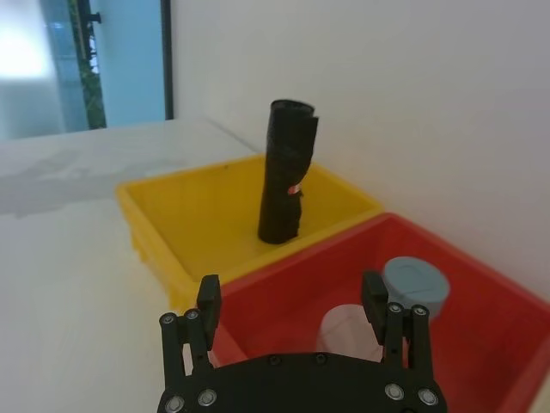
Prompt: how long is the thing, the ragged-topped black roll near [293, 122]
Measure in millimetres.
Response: 164 mm

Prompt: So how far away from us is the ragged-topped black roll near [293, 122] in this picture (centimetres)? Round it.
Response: 32 cm

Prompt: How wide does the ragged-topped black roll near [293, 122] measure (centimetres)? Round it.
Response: 4 cm

